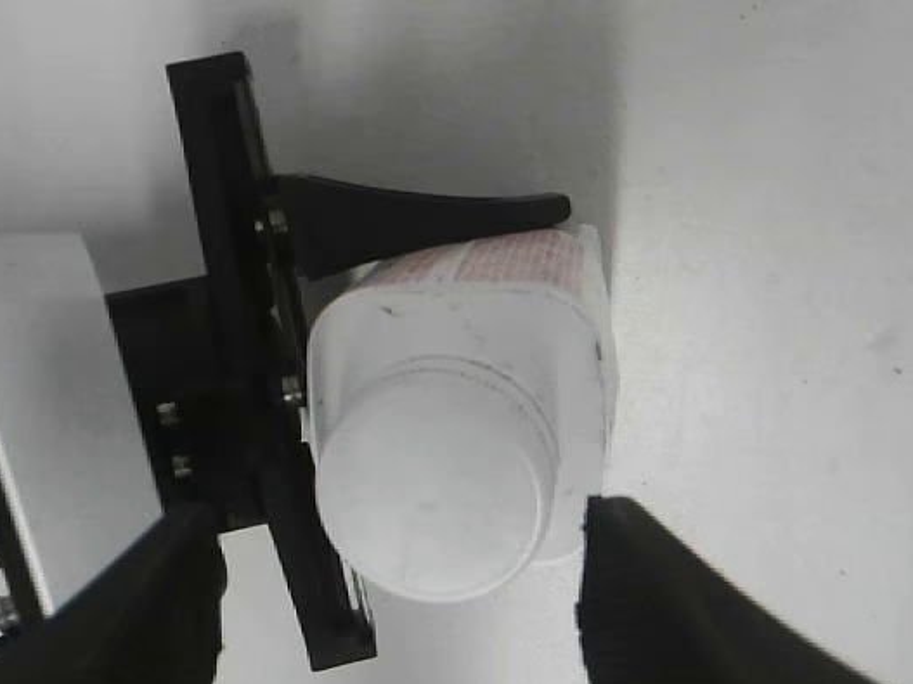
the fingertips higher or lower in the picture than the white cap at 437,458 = lower
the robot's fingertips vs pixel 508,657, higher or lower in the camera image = higher
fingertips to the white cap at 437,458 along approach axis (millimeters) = 11
